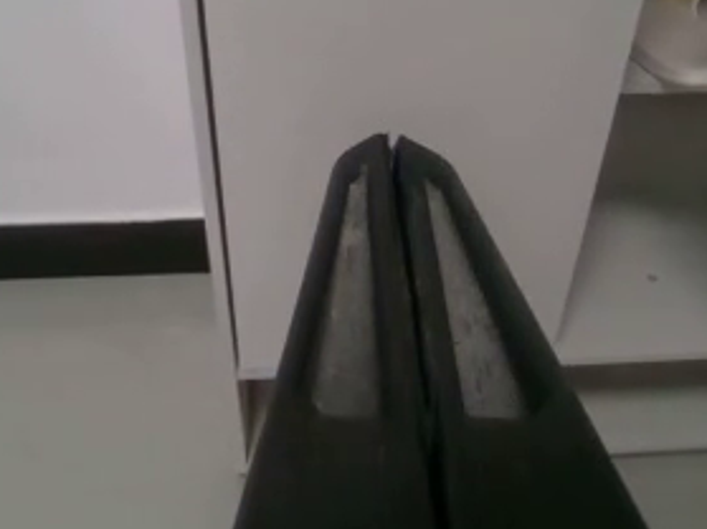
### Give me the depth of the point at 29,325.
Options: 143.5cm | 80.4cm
80.4cm

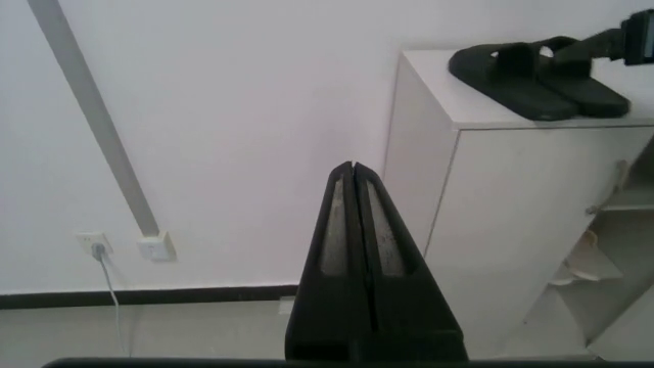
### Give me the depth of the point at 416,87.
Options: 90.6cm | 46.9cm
46.9cm

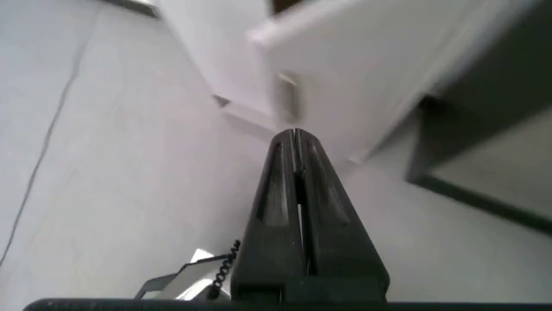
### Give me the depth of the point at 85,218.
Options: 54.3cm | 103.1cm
103.1cm

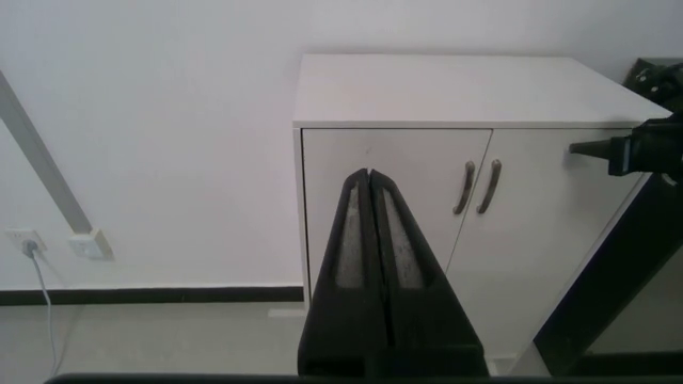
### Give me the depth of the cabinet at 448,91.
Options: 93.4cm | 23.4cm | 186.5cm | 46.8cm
46.8cm

